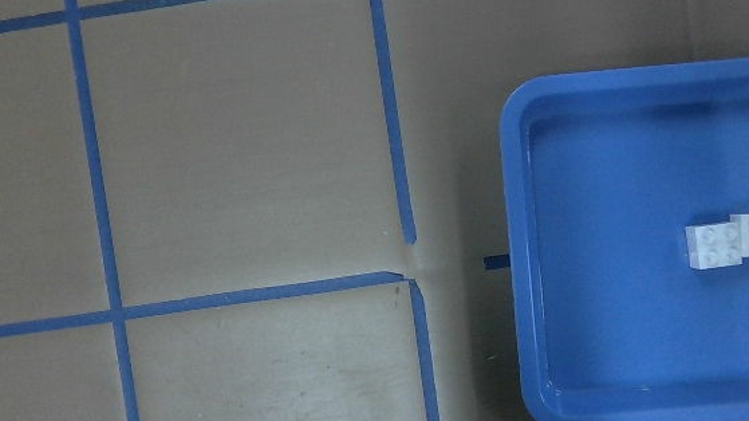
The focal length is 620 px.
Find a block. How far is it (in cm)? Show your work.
Pixel: (713, 243)
Edges: (689, 249), (739, 243)
Span in pixels = sqrt((739 - 689)^2 + (249 - 243)^2) = 50 px
Actual span ≈ 3.6 cm
Depth = focal length * actual span / span in pixels = 620 * 3.6 / 50 = 44.6 cm
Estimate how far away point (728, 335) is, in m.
0.486
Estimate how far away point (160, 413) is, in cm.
50.0
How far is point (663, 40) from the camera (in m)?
0.482
